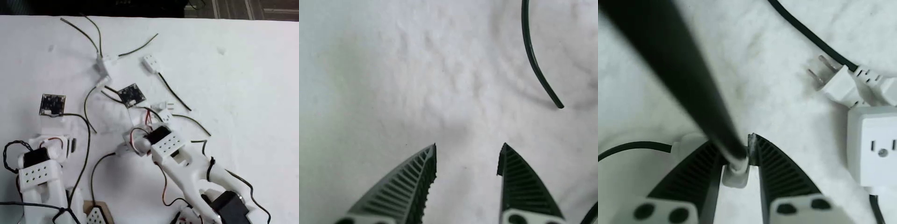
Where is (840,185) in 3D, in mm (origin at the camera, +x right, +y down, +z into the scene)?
(63, 52, 150)

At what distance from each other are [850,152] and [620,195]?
17.0cm

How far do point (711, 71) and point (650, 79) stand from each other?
1.79 inches

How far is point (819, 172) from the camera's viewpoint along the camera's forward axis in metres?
0.151

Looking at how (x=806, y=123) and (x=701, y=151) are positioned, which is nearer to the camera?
(x=701, y=151)

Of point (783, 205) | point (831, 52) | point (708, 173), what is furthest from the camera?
point (831, 52)

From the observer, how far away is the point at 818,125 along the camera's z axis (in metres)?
0.150

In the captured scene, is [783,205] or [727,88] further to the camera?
[727,88]

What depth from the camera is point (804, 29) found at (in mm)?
147

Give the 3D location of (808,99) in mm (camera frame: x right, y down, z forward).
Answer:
(41, -9, 150)

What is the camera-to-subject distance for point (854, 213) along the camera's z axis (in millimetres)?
150

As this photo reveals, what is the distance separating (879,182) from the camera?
13.1 cm

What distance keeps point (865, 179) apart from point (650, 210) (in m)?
0.121

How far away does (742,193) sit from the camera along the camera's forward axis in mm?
154

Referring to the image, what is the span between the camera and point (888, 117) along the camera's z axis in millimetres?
119

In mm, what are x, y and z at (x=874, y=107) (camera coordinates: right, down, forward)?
(75, -3, 130)

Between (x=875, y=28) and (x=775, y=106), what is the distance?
87mm

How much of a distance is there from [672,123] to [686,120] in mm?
10

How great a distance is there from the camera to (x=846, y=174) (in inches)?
5.89

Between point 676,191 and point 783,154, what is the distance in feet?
0.182

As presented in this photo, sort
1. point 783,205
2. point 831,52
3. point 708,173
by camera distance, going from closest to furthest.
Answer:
1. point 783,205
2. point 708,173
3. point 831,52

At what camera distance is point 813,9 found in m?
0.148

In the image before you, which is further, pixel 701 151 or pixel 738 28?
pixel 738 28
